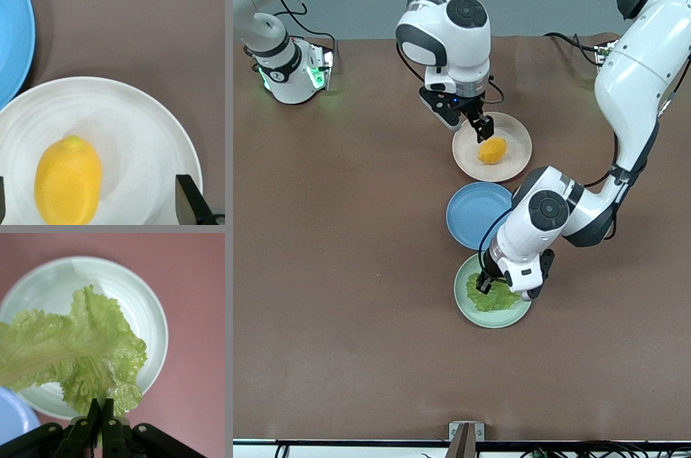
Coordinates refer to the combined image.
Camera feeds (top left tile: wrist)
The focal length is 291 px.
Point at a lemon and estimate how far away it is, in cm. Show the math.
Pixel: (67, 184)
Edges: (35, 179), (100, 189)
Size in the image = sqrt((100 - 35)^2 + (189 - 179)^2) = 66 px
Actual size ≈ 5.7 cm
Distance = focal length * actual size / size in the image = 291 * 5.7 / 66 = 25.1 cm
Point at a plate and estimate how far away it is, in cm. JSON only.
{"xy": [148, 125], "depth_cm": 29.2}
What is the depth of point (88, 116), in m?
0.293
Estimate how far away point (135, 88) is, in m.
0.263
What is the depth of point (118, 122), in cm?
29.4
